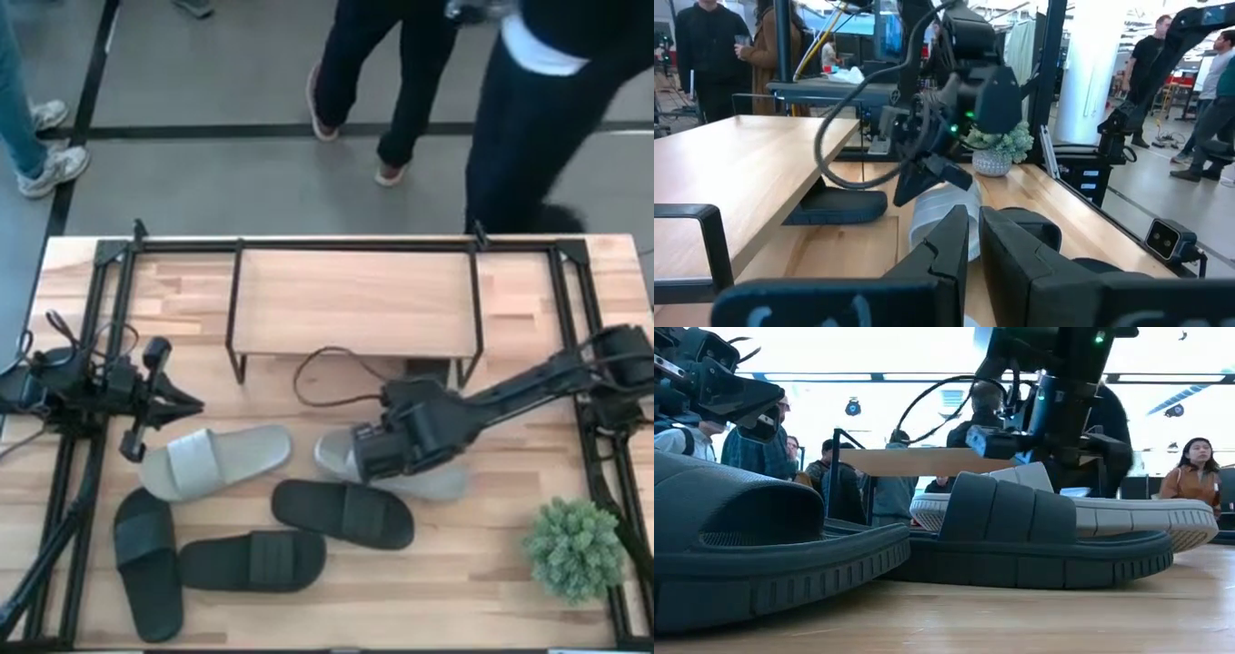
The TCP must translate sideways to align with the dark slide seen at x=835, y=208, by 17 centimetres to the left.
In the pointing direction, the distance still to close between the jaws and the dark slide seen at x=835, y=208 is 28 centimetres.
